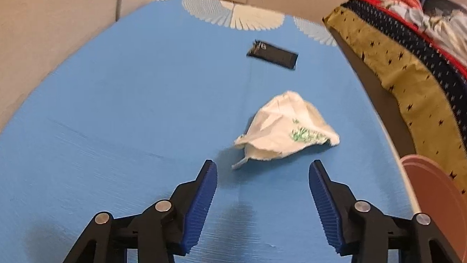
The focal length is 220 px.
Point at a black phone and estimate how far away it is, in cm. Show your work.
Position in the image: (273, 54)
Opposite edges: (251, 47), (296, 61)
Size in the image = √((296 − 251)² + (61 − 47)²) = 47 px
Real size ≈ 8.1 cm
Distance from the camera = focal length × real size ÷ size in the image = 220 × 8.1 ÷ 47 = 37.9 cm
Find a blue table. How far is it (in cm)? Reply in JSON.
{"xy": [122, 105], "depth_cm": 19.5}
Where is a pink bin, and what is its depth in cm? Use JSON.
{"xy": [436, 214], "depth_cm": 30.8}
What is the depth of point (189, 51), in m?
0.310
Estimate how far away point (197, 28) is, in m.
0.378
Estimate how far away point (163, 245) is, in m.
0.055
